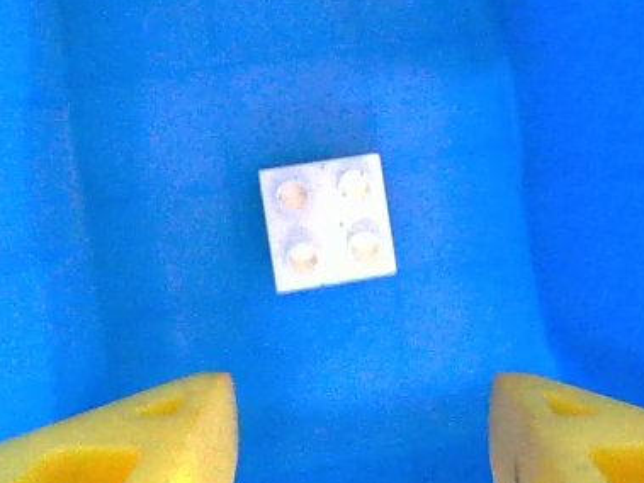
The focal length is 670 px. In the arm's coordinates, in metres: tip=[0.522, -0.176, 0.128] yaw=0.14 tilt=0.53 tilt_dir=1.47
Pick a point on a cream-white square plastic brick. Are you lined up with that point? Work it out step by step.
Cream-white square plastic brick: at (325, 223)
Spot straight below the gripper: (312, 302)
Error right in the picture: about 0.001 m
Error up in the picture: about 0.024 m
Picture right, in the arm's axes = (cos(yaw), sin(yaw)) = (cos(0.14), sin(0.14)) = (0.990, 0.140)
Picture up, in the arm's axes = (-sin(yaw), cos(yaw)) = (-0.140, 0.990)
Move = error right * picture right + error up * picture up = 0.001 * (0.990, 0.140) + 0.024 * (-0.140, 0.990) = (-0.002, 0.024) m
Goal = tip + move = (0.522, -0.176) + (-0.002, 0.024) = (0.520, -0.152) m
Length of the move = sqrt((-0.002)^2 + 0.024^2) = 0.024 m
Lined up (within 0.02 m)? 0.024 >= 0.02, so no
